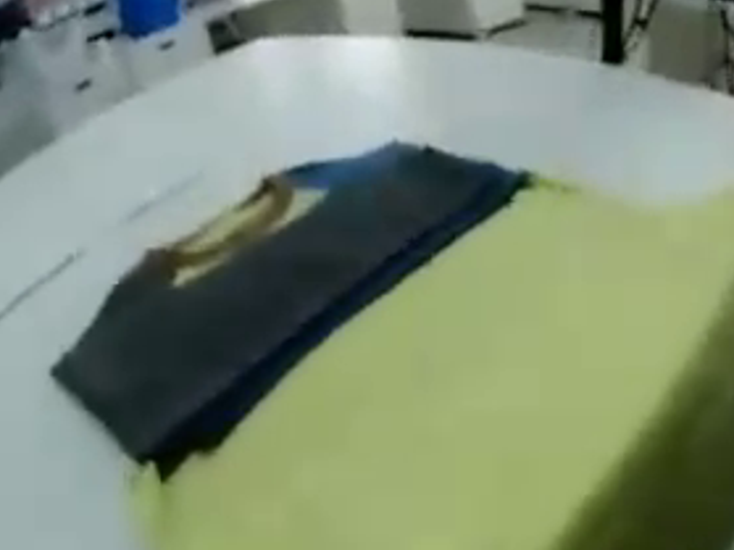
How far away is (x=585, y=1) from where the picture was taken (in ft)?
13.24

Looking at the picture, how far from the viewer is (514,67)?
663 millimetres

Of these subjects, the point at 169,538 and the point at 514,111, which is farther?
the point at 514,111

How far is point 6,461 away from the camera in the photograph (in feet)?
0.97

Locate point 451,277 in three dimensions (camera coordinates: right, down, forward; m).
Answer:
(0.047, 0.001, 0.313)

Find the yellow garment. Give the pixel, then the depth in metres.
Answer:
(482, 411), 0.223 metres

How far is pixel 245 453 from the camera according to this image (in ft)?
0.81

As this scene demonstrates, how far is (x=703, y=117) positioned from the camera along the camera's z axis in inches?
19.26

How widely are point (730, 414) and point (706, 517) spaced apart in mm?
60

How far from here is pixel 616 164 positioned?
42.0 centimetres

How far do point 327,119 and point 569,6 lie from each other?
176.36 inches

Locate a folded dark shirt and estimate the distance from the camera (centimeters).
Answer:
(272, 269), 35.5 centimeters

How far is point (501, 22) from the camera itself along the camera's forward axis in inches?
156.44

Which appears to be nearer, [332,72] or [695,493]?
[695,493]

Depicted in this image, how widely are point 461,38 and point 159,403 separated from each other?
4149 mm

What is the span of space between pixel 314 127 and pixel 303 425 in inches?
16.08

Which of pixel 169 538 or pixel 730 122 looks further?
pixel 730 122

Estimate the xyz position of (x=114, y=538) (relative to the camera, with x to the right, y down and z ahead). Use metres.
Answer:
(-0.134, 0.121, 0.239)

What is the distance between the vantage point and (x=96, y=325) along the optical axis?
1.210 feet
